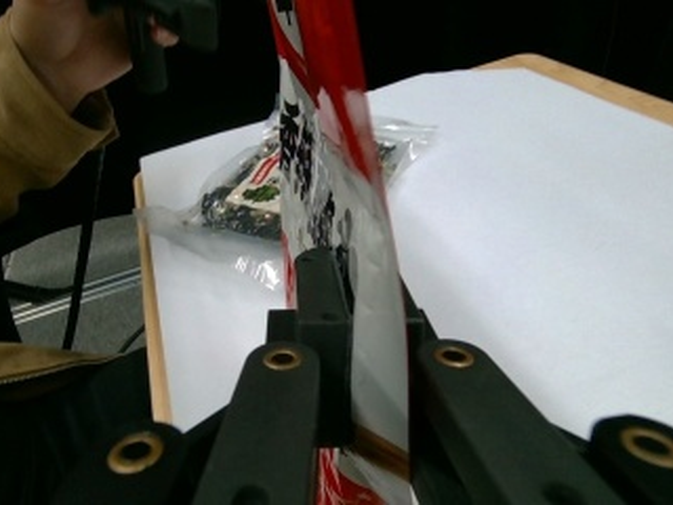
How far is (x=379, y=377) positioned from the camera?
7.3 cm

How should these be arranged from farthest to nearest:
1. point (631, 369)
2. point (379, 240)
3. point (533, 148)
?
point (533, 148) → point (631, 369) → point (379, 240)

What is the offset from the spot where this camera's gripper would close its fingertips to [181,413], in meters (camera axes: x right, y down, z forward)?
(-0.097, 0.093, 0.166)

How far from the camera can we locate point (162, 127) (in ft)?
4.08

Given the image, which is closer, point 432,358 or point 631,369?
point 432,358

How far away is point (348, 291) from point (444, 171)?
0.38 m

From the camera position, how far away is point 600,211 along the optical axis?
38.0 cm

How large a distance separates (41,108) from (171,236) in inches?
5.49

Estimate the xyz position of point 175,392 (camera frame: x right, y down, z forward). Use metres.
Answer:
(-0.105, 0.092, 0.291)

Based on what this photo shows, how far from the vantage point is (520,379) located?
0.903 feet

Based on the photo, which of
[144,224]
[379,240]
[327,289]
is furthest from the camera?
[144,224]

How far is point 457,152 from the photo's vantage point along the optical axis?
1.545ft

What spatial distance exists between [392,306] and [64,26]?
0.34 m

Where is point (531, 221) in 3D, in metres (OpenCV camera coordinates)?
(0.156, -0.025, 0.380)

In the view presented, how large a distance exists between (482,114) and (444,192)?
15.9 cm

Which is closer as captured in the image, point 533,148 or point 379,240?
point 379,240

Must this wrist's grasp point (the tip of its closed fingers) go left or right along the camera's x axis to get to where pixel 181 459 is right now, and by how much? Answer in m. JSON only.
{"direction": "left", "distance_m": 0.019}

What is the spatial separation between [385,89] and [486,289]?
367 millimetres

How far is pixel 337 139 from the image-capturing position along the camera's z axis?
0.261 ft

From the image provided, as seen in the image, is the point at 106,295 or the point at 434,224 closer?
the point at 434,224

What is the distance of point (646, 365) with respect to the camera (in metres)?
0.28

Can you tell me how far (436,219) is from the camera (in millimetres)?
394

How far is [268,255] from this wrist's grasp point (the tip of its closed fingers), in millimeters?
264

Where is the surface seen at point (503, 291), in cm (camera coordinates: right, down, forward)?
(11.6, 2.7, 32.7)

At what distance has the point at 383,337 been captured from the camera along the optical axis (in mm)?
71

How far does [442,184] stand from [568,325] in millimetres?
177

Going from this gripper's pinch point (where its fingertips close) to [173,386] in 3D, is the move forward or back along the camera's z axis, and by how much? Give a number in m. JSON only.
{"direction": "forward", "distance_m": 0.182}
